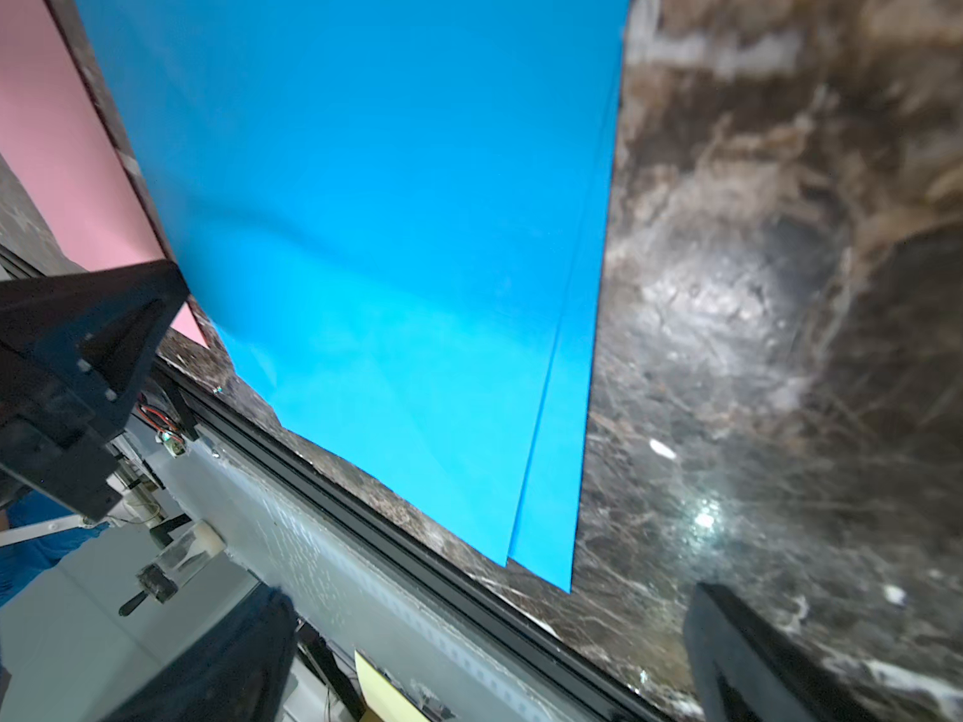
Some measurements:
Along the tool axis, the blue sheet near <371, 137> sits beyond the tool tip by 0.061 m.
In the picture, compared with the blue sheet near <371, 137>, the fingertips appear lower.
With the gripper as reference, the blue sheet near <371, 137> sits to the left.
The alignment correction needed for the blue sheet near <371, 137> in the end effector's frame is 0.031 m left and 0.088 m up.
